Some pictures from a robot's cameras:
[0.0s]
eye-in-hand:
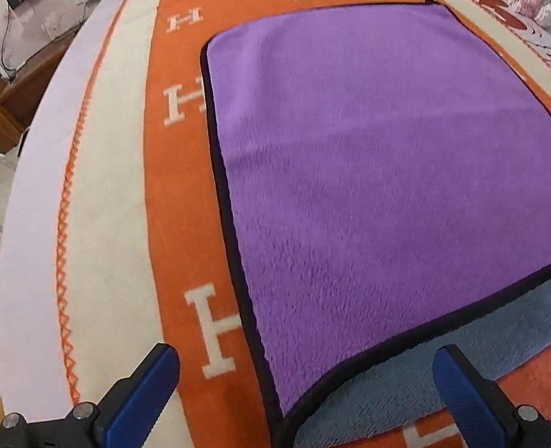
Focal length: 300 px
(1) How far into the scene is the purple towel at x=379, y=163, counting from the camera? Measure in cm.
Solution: 16.6 centimetres.
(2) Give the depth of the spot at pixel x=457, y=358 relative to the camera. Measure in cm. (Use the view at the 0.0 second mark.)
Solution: 8.3 centimetres.
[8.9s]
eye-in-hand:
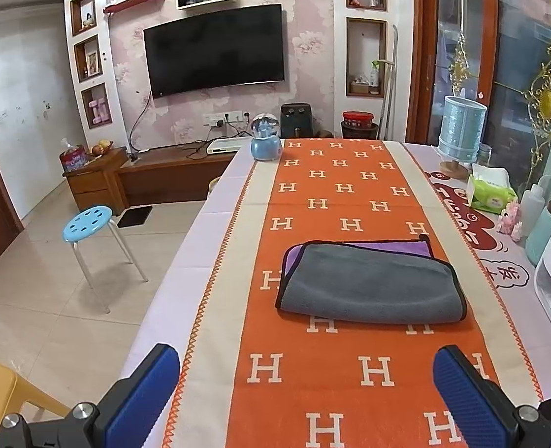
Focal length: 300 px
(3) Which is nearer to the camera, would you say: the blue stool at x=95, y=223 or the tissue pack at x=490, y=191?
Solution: The tissue pack.
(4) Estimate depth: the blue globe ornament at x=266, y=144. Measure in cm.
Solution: 95.9 centimetres.
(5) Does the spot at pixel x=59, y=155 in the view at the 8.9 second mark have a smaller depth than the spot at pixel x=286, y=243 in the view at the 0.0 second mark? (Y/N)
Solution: N.
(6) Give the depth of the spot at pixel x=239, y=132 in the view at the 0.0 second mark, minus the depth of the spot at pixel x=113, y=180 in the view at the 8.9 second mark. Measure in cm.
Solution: -208.2 centimetres.
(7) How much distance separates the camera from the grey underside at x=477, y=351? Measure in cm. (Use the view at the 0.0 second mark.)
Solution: 10.9 centimetres.
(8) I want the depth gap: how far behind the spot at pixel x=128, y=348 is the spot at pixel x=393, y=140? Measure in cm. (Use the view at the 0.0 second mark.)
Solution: 3.1 centimetres.
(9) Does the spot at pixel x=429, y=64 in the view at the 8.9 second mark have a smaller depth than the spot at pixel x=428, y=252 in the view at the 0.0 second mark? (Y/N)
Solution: N.
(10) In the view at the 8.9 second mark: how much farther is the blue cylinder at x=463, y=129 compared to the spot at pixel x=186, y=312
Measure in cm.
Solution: 26.6 centimetres.
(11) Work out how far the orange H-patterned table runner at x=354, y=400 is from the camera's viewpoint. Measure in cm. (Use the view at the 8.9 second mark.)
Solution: 31.9 centimetres.
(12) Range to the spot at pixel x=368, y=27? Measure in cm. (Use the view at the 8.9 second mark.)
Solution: 184.7 centimetres.
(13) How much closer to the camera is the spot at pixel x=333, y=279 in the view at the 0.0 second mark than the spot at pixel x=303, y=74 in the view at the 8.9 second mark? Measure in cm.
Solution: 199.6 centimetres.
